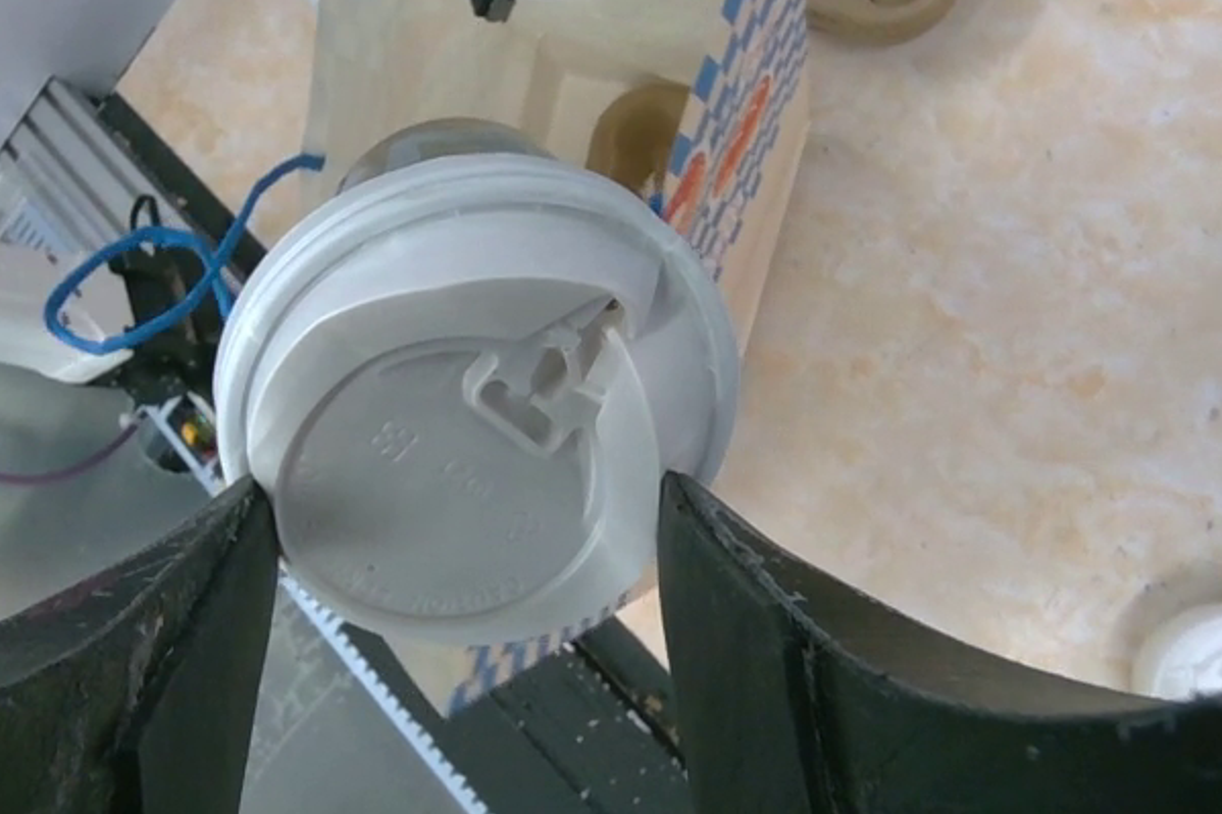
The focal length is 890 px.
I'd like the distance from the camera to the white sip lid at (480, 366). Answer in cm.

approx. 13.2 cm

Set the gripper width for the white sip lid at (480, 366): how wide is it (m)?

approx. 0.081 m

